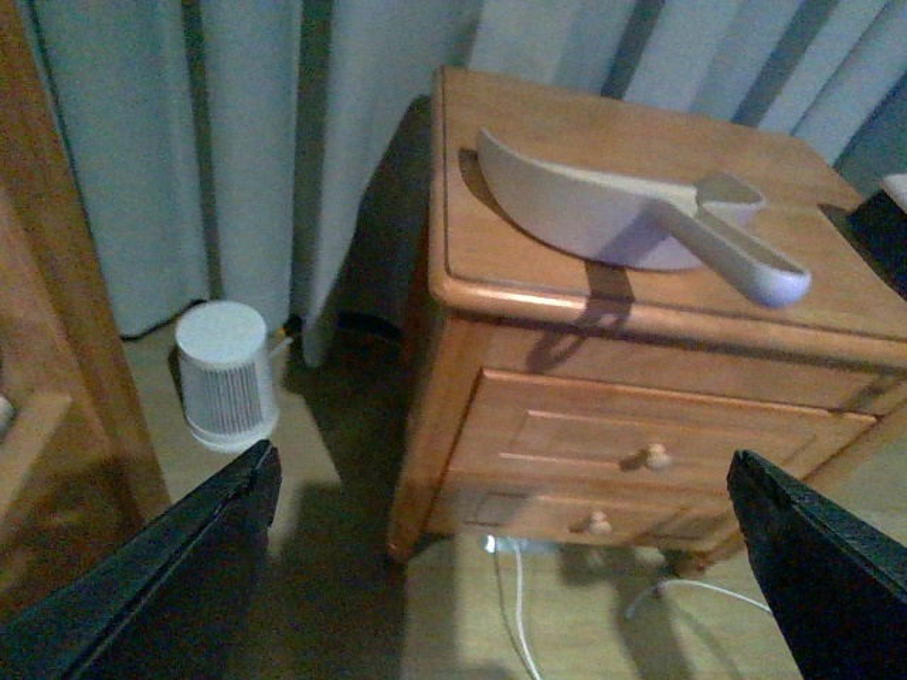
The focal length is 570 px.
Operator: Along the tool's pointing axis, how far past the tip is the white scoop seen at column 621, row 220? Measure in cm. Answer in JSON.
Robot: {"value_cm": 29.1}
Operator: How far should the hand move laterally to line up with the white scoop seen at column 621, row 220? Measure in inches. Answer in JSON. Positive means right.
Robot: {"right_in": 4.1}
